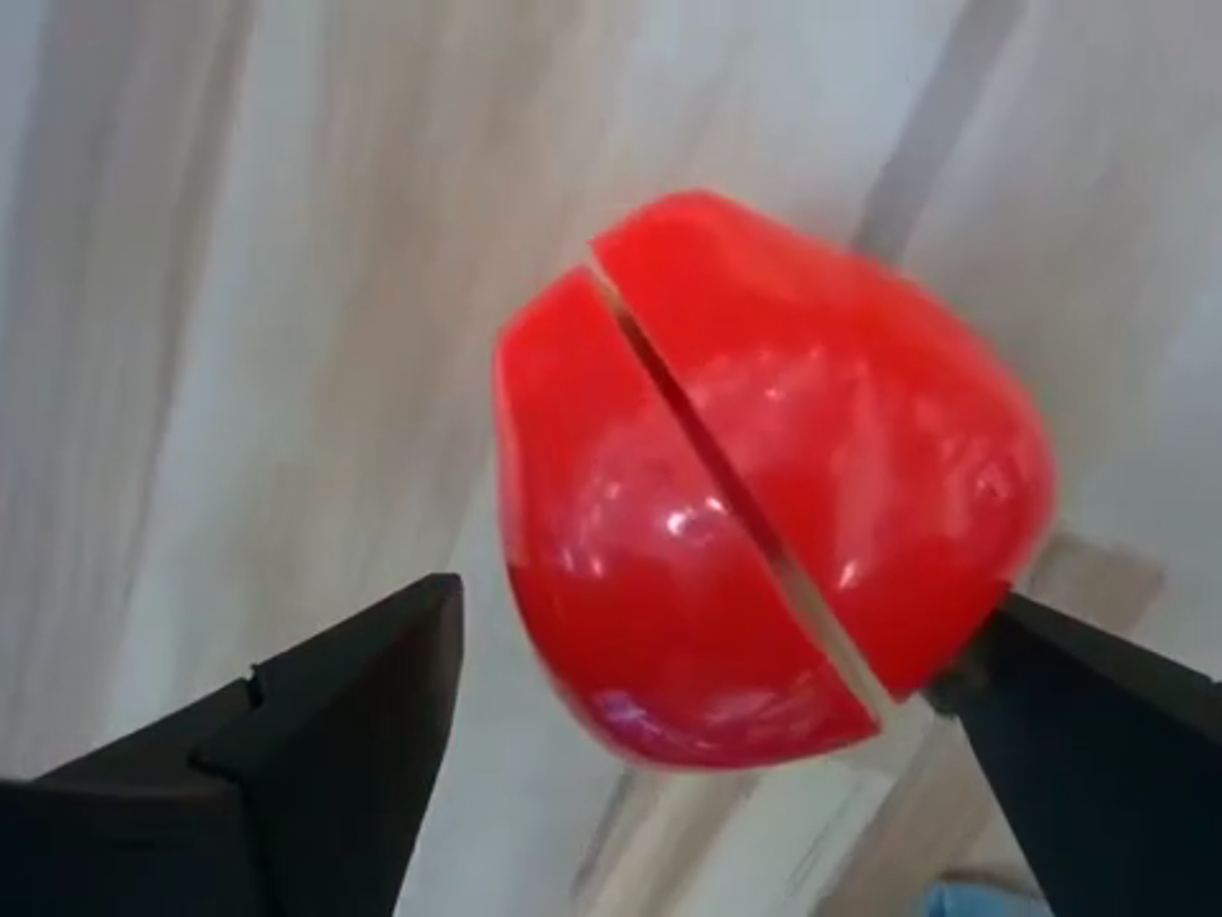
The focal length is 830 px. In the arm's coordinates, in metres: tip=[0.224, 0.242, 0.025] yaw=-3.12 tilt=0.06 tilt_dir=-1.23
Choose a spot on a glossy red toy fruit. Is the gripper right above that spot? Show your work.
Glossy red toy fruit: at (765, 485)
Where the gripper would land: (706, 611)
Gap right in the picture ≈ 0.003 m
Gap up in the picture ≈ 0.027 m
Picture right, in the arm's axes = (cos(yaw), sin(yaw)) = (cos(-3.12), sin(-3.12)) = (-1.000, -0.022)
Picture up, in the arm's axes = (-sin(yaw), cos(yaw)) = (0.022, -1.000)
Move = gap right × picture right + gap up × picture up = 0.003 × (-1.000, -0.022) + 0.027 × (0.022, -1.000) = (-0.002, -0.027) m
New position = tip + move = (0.224, 0.242) + (-0.002, -0.027) = (0.222, 0.215) m
Length of the move = √((-0.002)² + (-0.027)²) = 0.027 m
Lined up (within 0.02 m)? 0.027 ≥ 0.02, so no
